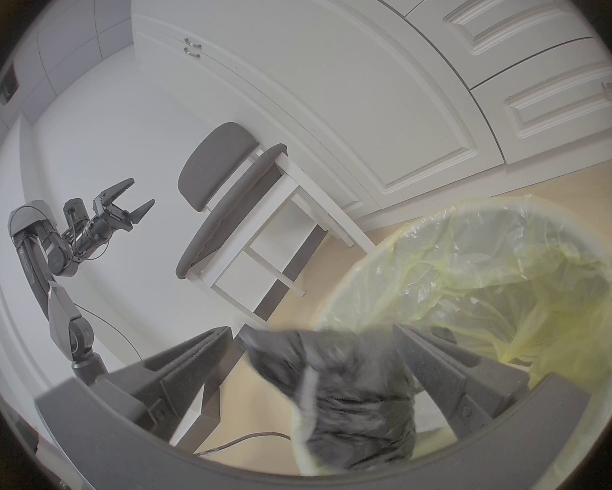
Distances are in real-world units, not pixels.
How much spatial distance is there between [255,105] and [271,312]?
3.166 feet

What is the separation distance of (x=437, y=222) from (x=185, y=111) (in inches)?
49.88

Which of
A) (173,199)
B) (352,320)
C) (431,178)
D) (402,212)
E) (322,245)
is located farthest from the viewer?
(322,245)

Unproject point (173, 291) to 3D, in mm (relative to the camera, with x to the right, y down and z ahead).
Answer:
(-692, 246, 763)

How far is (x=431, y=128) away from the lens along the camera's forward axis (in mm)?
286

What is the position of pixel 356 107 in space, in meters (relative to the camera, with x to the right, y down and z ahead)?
(0.125, -0.336, 0.349)

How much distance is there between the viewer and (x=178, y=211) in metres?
0.79

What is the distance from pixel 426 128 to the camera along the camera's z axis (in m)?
0.29

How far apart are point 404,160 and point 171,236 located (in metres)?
1.05

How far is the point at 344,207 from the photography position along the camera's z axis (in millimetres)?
694

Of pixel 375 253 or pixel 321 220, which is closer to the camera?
pixel 375 253

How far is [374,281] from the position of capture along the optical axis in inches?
6.72

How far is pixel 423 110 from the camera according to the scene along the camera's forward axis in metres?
0.27

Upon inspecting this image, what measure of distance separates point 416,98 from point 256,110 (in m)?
0.51

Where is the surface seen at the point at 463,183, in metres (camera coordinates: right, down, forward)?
(0.402, -0.154, 0.333)

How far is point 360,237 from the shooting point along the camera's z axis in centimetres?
37.0

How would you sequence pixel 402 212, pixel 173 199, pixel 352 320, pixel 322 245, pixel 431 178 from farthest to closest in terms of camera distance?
pixel 322 245
pixel 173 199
pixel 402 212
pixel 431 178
pixel 352 320

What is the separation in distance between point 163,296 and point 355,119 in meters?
1.12

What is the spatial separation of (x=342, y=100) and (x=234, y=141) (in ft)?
1.50

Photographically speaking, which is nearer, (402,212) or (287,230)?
(402,212)

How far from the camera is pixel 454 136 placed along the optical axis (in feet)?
0.87

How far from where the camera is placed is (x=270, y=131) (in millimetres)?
565

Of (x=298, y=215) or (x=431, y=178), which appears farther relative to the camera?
(x=298, y=215)
